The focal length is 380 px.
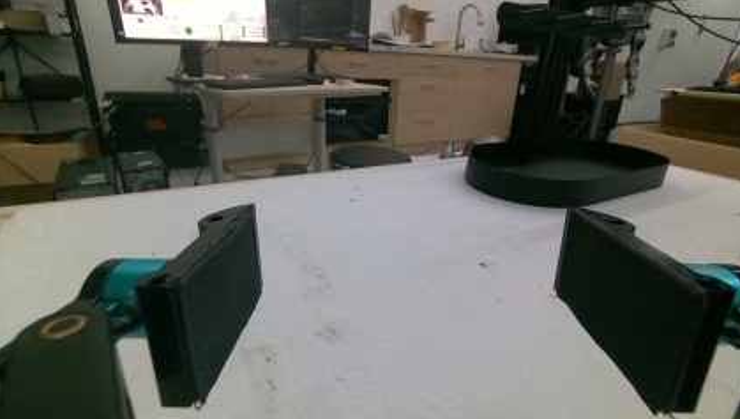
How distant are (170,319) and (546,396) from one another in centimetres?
16.8

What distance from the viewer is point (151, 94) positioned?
2.157m

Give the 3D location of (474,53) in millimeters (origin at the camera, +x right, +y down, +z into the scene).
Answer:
(807, -1206, 2958)

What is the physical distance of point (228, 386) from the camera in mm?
168

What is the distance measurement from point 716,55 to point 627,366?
4992 mm

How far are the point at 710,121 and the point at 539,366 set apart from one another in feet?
4.374

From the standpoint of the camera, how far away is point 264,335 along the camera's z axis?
0.200 meters

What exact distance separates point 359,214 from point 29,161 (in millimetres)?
2286

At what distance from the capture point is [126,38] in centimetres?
144.2

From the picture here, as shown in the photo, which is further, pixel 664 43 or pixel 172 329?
pixel 664 43

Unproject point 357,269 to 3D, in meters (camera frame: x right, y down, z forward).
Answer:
(-0.009, 0.042, 0.267)

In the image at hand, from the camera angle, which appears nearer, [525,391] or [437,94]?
[525,391]

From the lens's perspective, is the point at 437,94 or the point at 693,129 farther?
the point at 437,94

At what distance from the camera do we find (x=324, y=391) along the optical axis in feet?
0.549

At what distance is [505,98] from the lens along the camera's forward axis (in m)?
3.242

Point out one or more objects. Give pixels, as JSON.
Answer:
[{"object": "tray", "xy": [566, 172]}]

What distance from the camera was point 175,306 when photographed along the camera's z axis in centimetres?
6.3

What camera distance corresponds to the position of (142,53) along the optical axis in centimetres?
258.2
